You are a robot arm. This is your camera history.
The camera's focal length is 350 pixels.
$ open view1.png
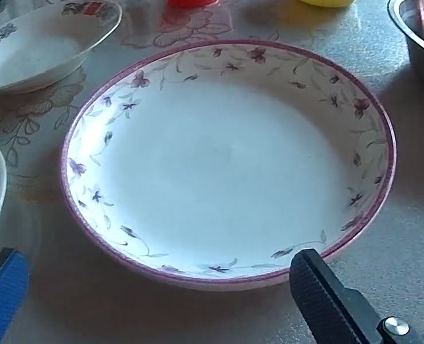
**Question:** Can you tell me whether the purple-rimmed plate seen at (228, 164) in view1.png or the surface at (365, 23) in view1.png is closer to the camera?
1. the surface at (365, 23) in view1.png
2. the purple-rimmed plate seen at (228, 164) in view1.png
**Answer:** 2.

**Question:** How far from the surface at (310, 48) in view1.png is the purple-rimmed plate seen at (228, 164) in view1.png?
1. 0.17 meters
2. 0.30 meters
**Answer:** 1.

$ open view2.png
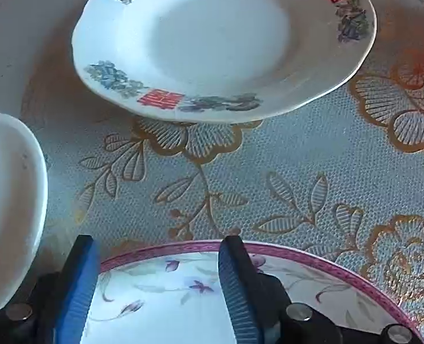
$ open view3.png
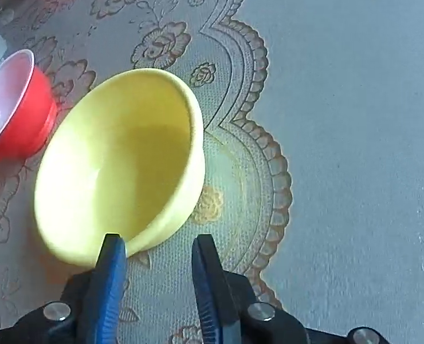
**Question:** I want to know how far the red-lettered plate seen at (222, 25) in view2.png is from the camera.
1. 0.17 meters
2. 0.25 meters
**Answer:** 2.

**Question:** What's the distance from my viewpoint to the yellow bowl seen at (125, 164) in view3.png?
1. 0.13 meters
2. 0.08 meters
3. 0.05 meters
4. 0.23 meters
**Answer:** 4.

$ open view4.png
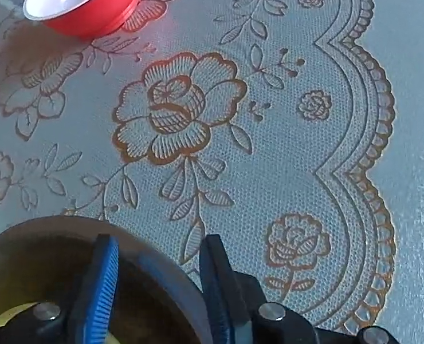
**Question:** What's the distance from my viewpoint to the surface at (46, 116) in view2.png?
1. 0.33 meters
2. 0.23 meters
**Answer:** 2.

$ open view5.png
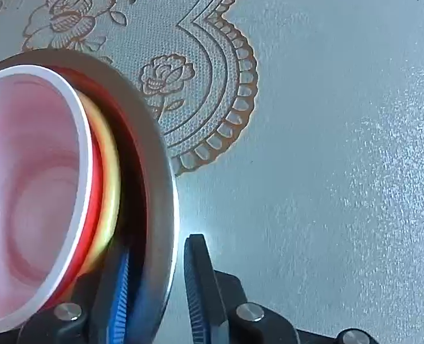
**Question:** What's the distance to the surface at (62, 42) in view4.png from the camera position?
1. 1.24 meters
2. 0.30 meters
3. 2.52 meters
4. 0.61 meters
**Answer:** 2.

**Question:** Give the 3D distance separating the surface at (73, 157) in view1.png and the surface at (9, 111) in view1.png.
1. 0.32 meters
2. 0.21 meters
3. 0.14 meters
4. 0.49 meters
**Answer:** 3.

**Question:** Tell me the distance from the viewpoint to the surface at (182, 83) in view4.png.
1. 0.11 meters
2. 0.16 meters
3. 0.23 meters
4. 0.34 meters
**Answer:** 3.

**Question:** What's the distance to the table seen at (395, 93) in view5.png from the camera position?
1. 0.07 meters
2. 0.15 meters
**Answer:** 2.

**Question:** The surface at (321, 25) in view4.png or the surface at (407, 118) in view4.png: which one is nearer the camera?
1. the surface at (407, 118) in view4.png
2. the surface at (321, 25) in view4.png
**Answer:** 1.

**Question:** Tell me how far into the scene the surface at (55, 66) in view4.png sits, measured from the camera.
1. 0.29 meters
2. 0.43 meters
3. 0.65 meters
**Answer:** 1.

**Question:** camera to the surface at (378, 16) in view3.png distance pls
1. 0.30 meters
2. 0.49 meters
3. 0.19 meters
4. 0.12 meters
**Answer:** 3.

